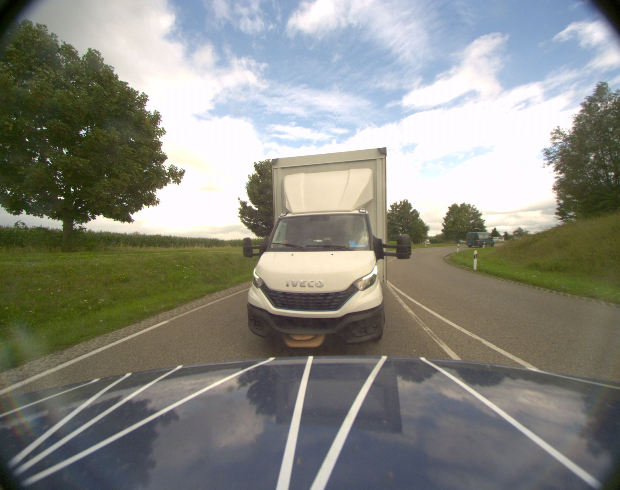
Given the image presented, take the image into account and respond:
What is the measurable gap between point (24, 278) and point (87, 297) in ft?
4.33

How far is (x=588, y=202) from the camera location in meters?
16.6

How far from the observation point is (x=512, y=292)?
7452mm

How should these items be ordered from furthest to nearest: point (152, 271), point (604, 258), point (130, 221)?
point (130, 221), point (604, 258), point (152, 271)

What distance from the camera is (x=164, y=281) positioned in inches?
315

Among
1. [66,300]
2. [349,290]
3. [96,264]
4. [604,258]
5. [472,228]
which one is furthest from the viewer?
[472,228]

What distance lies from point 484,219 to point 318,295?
71.6m

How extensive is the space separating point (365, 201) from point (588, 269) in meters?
12.8

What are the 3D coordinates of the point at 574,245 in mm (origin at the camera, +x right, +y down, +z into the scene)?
(14807, -115, 12229)

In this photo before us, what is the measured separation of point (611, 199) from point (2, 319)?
30007mm

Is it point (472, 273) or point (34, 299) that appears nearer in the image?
point (34, 299)

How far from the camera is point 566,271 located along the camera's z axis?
10382 mm

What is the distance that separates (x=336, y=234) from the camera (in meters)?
4.73

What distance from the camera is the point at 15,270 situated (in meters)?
5.56

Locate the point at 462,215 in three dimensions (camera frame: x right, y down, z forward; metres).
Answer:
(38.61, -8.26, 55.74)

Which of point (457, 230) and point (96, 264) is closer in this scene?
point (96, 264)

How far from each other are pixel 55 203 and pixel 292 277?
15097 millimetres

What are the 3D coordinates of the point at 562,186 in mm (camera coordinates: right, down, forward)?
(19953, -4826, 17308)

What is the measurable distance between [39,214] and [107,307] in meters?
9.39

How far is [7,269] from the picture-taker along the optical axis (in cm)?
547

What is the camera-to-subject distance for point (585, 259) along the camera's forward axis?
10.5 meters

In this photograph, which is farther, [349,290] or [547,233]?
[547,233]

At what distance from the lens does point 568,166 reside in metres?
16.4
